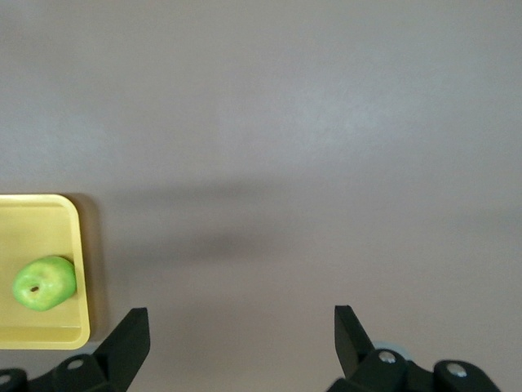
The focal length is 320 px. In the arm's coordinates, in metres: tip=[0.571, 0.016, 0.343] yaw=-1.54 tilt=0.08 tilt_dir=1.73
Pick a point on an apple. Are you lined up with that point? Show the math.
Apple: at (44, 283)
Spot straight below the gripper: (270, 207)
Gap right in the image ≈ -0.335 m
Gap up in the image ≈ -0.104 m
Image right, in the arm's axes = (cos(yaw), sin(yaw)) = (cos(-1.54), sin(-1.54)) = (0.031, -1.000)
Image up, in the arm's axes = (-sin(yaw), cos(yaw)) = (1.000, 0.031)
Move = gap right × image right + gap up × image up = -0.335 × (0.031, -1.000) + (-0.104) × (1.000, 0.031) = (-0.114, 0.332) m
Goal = tip + move = (0.571, 0.016) + (-0.114, 0.332) = (0.457, 0.348) m
Length of the move = √((-0.114)² + 0.332²) = 0.351 m
Lined up (within 0.02 m)? 0.351 ≥ 0.02, so no
